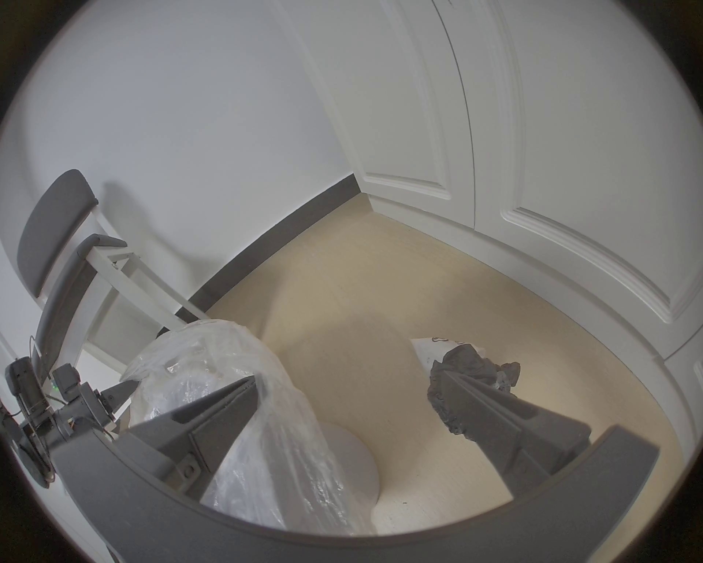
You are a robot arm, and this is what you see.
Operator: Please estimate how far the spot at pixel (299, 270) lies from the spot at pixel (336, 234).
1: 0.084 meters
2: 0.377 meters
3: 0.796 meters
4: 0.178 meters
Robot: 4: 0.178 meters
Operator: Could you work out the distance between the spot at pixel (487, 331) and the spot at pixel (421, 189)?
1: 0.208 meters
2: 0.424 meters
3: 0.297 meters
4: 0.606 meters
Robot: 3: 0.297 meters
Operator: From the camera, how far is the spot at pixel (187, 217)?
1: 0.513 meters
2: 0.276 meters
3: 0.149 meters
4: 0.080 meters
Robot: 1: 0.513 meters
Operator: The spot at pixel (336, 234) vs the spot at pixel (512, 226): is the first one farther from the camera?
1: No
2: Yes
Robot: 2: Yes
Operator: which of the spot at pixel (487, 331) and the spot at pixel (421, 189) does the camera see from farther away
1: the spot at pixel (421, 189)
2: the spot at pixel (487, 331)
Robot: 1: the spot at pixel (421, 189)
